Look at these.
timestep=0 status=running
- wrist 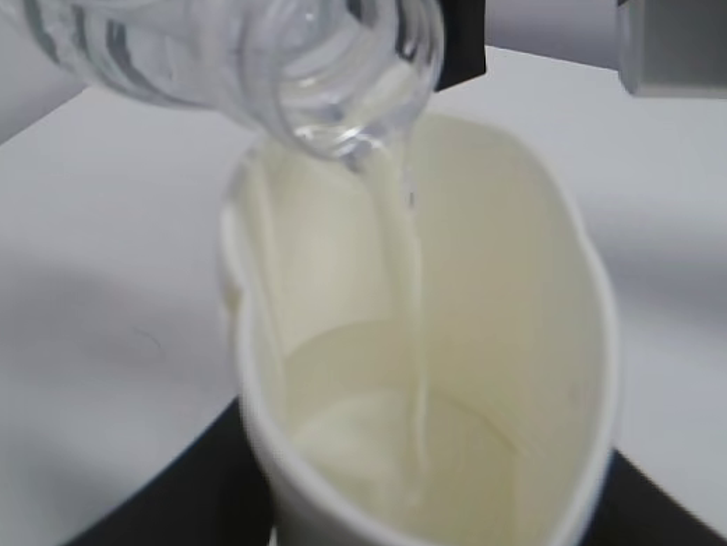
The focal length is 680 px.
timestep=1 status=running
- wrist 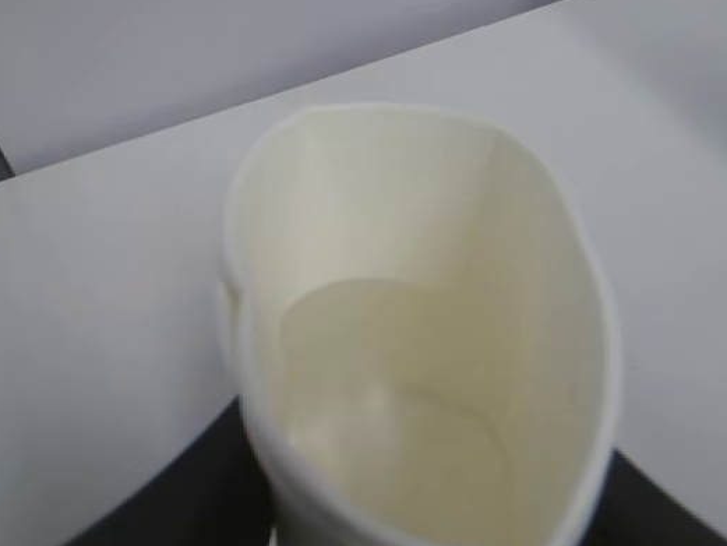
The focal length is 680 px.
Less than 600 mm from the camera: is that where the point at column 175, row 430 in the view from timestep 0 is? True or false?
true
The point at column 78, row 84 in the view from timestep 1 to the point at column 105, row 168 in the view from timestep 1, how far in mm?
43 mm
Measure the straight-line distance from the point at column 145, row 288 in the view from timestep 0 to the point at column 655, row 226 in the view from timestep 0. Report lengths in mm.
313 mm
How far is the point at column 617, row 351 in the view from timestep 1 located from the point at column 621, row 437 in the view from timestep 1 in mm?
35 mm
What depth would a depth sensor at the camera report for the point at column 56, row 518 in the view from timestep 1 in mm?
242 mm
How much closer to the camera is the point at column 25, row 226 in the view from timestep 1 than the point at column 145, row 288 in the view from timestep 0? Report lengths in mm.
73 mm
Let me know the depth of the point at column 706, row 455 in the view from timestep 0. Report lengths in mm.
312 mm
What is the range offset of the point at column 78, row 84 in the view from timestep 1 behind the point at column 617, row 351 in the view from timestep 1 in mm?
68 mm
